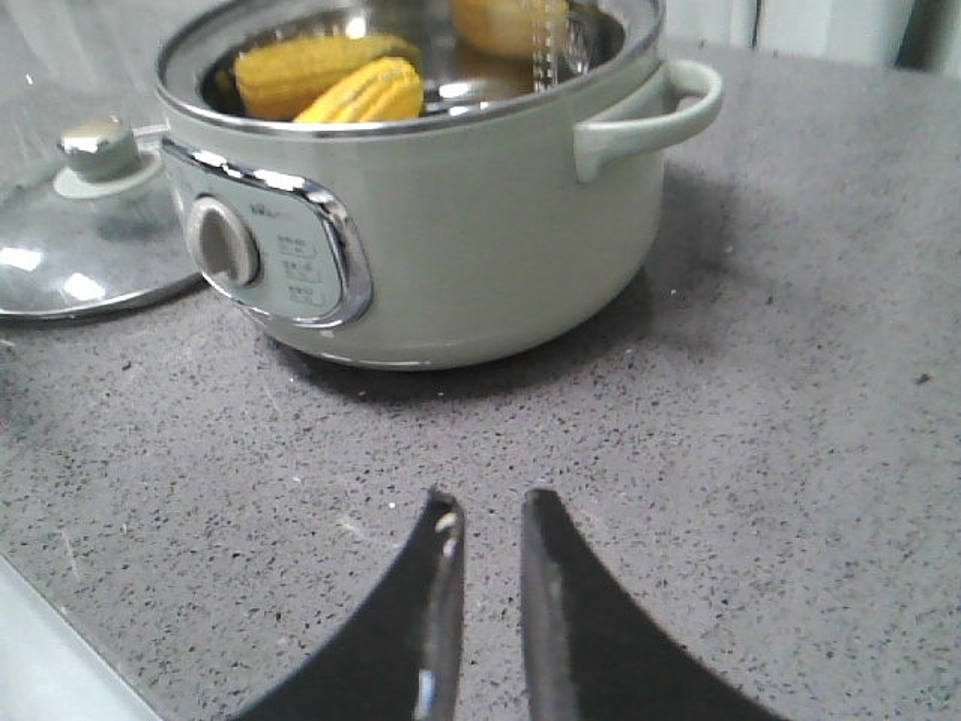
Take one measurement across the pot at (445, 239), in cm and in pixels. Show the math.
Actual size ~ 22.1 cm
Edges: (173, 184), (661, 184)
Apparent size = 661 - 173 = 488 px
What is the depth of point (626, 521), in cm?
29.0
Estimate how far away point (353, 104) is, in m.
0.39
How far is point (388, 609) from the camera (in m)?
0.08
